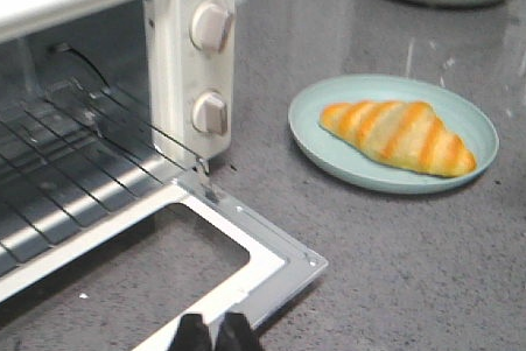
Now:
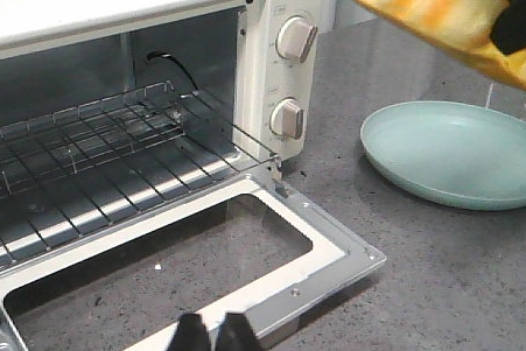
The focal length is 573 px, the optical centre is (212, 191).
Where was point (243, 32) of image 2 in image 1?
[151, 23]
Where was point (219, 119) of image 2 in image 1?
[135, 119]
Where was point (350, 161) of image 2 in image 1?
[280, 148]
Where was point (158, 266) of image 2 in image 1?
[83, 295]
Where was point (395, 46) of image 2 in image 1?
[315, 14]
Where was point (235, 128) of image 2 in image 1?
[153, 130]
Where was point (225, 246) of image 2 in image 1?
[157, 262]
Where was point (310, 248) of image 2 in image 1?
[248, 260]
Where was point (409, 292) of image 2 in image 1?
[353, 292]
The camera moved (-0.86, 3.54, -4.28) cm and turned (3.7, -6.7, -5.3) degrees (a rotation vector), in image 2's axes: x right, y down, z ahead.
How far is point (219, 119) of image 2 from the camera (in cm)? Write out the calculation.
Same point in image 1: (135, 119)
Lens distortion: small
Without the rotation = (135, 119) rotated by (-3.7, 6.7, 5.3) degrees = (208, 153)
Parallax in y = 153 - 119 = 34 px
Pixels from centre = 153 - 191 = -38 px
Depth = (focal length * move down - pixels from centre * move ahead) / parallax = (573 * 3.54 - (-38) * (-4.28)) / 34 = (2028.42 - 162.64) / 34 = 1865.78 / 34 = 54.9 cm
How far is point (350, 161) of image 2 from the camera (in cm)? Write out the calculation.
Same point in image 1: (280, 148)
Lens distortion: small
Without the rotation = (280, 148) rotated by (-3.7, 6.7, 5.3) degrees = (351, 194)
Parallax in y = 194 - 161 = 33 px
Pixels from centre = 194 - 191 = 3 px
Depth = (focal length * move down - pixels from centre * move ahead) / parallax = (573 * 3.54 - 3 * (-4.28)) / 33 = (2028.42 - (-12.84)) / 33 = 2041.26 / 33 = 61.9 cm
